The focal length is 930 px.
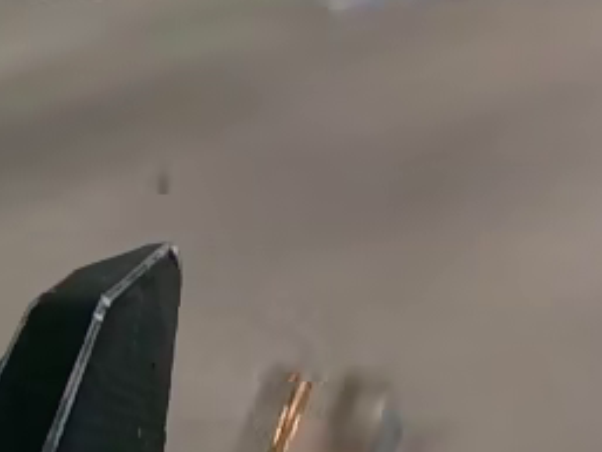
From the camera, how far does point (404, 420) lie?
0.754ft

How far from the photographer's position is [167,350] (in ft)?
0.32

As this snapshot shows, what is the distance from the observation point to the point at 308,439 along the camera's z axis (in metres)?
0.22

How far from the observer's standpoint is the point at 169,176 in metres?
0.34

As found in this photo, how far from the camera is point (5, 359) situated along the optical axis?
7.4cm

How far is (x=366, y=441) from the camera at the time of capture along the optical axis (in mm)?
212

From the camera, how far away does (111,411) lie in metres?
0.08
